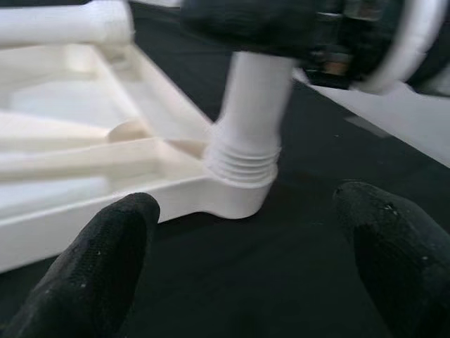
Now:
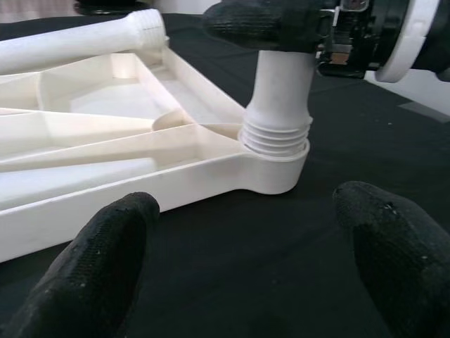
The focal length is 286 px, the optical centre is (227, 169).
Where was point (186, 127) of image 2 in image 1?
[146, 141]
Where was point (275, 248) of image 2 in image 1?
[235, 279]
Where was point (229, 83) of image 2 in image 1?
[194, 90]
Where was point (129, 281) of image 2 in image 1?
on the gripper
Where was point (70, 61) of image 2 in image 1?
[15, 47]
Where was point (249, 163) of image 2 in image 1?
[214, 187]
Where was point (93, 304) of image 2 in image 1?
on the gripper
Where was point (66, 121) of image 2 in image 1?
[5, 122]
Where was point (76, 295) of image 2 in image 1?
on the gripper
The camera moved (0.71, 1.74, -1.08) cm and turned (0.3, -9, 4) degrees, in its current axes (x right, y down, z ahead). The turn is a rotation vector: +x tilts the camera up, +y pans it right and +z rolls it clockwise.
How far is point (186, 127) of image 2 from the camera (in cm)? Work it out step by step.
Same point in image 1: (146, 141)
Lens distortion: small
With the camera's turn undone = (146, 141) rotated by (-0.3, 9, -4) degrees = (191, 147)
Parallax in y = 147 − 127 = 20 px
Pixels from centre = 147 − 169 = -22 px
Depth = (focal length × move down − pixels from centre × move ahead) / parallax = (286 × 1.74 − (-22) × (-1.08)) / 20 = (497.64 − 23.76) / 20 = 473.88 / 20 = 23.7 cm
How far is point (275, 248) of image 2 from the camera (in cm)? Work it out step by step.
Same point in image 1: (235, 279)
Lens distortion: small
With the camera's turn undone = (235, 279) rotated by (-0.3, 9, -4) degrees = (289, 280)
Parallax in y = 280 − 248 = 32 px
Pixels from centre = 280 − 169 = 111 px
Depth = (focal length × move down − pixels from centre × move ahead) / parallax = (286 × 1.74 − 111 × (-1.08)) / 32 = (497.64 − (-119.88)) / 32 = 617.52 / 32 = 19.3 cm
